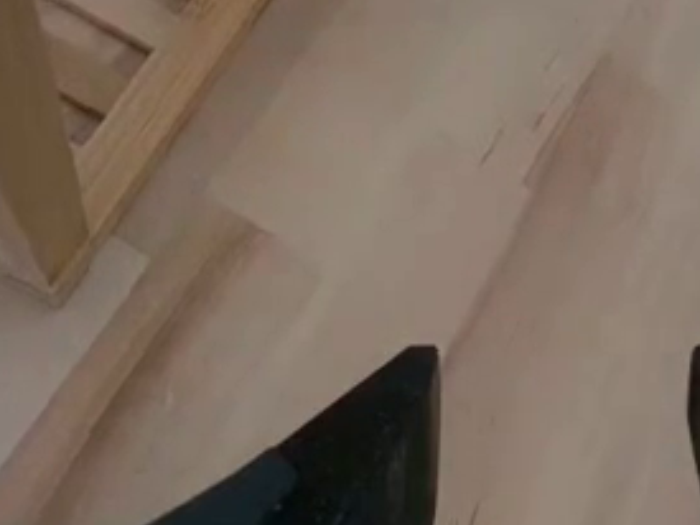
Query: Compute the depth of the surface at 663,54 in camera coordinates. (Unit: meters)
Result: 0.326
Query: Work out how far the surface at 75,235 is from the camera's viewpoint. (Unit: meters)
Result: 0.229
Query: Quick one: depth of the surface at 327,286, in meters?
Result: 0.270
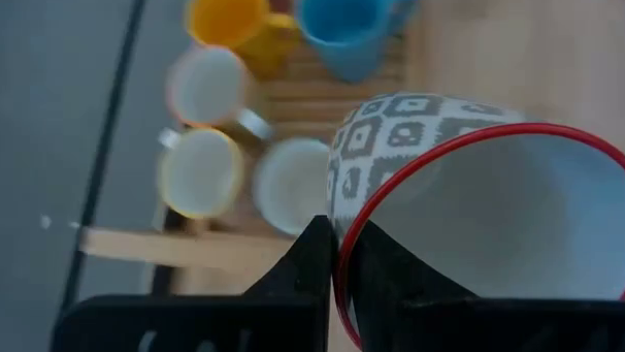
Query: Compute the depth of the surface at 65,133 in camera coordinates. (Unit: meters)
Result: 1.484
Query: Work out how far the surface at 335,229 is from the camera's viewpoint. (Unit: meters)
Result: 0.100
Query: Quick one: depth of the surface at 149,71, in meters?
Result: 1.447
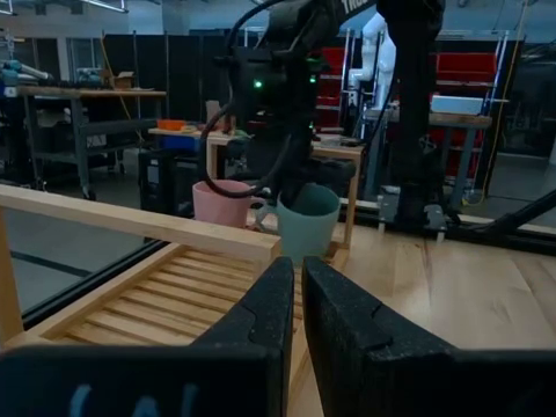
Query: Compute the depth of the surface at 497,111 in camera coordinates. (Unit: meters)
Result: 3.335
Query: Work out how far the surface at 408,263 is from the camera's viewpoint. (Unit: meters)
Result: 0.593
Query: Quick one: depth of the surface at 50,92, in meters?
Result: 2.999
